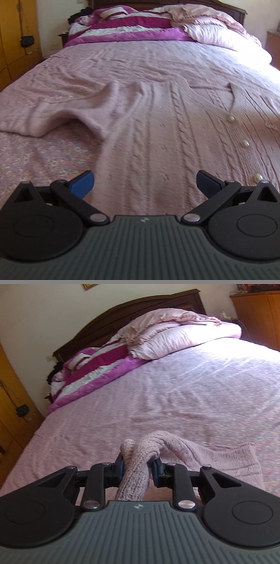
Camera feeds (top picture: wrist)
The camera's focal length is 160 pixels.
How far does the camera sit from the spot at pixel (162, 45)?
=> 0.869 metres
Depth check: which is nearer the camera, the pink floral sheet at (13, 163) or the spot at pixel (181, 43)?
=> The pink floral sheet at (13, 163)
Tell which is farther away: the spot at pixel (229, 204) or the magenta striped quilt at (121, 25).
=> The magenta striped quilt at (121, 25)
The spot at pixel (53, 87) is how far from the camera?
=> 0.416 metres
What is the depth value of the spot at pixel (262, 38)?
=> 1.520 metres
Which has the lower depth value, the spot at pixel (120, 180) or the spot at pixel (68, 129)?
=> The spot at pixel (120, 180)
